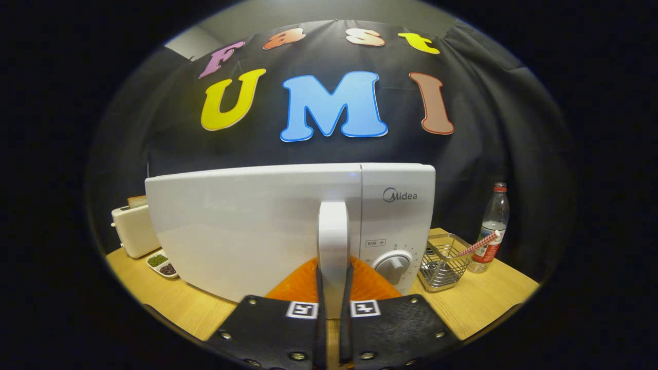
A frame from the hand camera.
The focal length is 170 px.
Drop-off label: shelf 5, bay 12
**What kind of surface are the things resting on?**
They are on a light wood-coloured tabletop.

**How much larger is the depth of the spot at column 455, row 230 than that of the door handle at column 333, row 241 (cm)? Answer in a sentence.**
Depth difference is 41.2 cm.

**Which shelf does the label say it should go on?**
Shelf 5

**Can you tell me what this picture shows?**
A fisheye view of a gripper in front of a white microwave, with a toaster, a wire basket and a bottle nearby and colourful letters on a dark backdrop.

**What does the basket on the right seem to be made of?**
It seems to be made of metal wire.

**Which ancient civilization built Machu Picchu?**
The Inca

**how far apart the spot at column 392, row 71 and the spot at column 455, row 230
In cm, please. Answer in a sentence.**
I get 72.4 cm.

